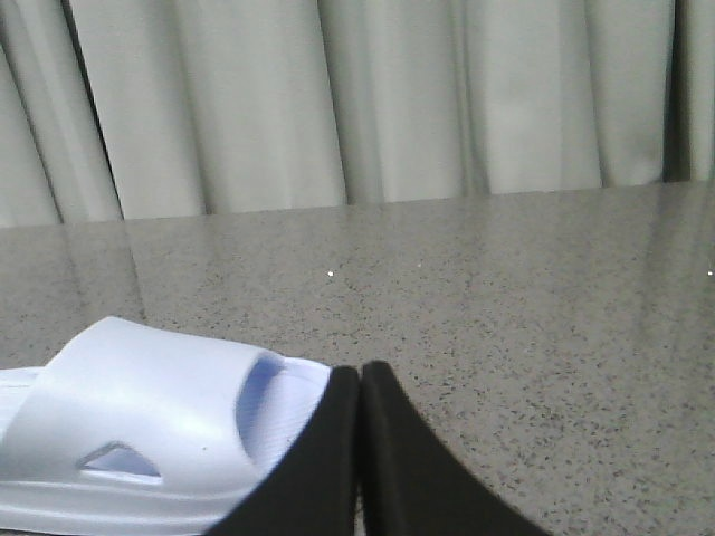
Input: What's the distance to point (560, 99) from the camera position, in cm? A rough figure will do.
Output: 60
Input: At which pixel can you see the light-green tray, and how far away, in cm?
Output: Not in this picture.
Input: is the camera less than 10 cm away from point (96, 374)
Output: Nope.
Input: Pick the farther one: point (315, 448) or the slipper at pixel (145, 441).
Output: slipper at pixel (145, 441)
